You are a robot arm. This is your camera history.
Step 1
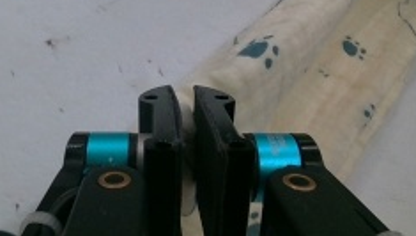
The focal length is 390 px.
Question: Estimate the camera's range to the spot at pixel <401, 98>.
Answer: 23.8 cm

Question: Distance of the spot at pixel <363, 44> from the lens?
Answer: 24.6 cm

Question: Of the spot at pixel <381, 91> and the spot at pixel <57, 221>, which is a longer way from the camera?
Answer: the spot at pixel <381, 91>

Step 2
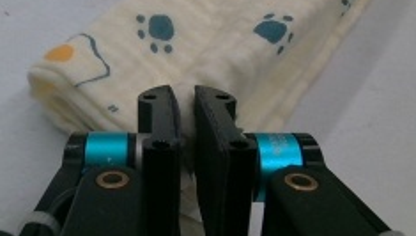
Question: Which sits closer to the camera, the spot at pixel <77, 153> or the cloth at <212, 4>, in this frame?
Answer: the spot at pixel <77, 153>

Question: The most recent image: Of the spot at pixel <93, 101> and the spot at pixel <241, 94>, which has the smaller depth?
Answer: the spot at pixel <93, 101>

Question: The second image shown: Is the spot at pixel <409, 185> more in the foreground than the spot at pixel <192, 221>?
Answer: no

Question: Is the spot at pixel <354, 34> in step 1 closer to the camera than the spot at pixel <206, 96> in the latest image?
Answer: no

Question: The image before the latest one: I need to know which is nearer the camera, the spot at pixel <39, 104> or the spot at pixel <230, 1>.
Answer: the spot at pixel <39, 104>

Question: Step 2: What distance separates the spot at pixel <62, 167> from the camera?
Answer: 7.7 cm

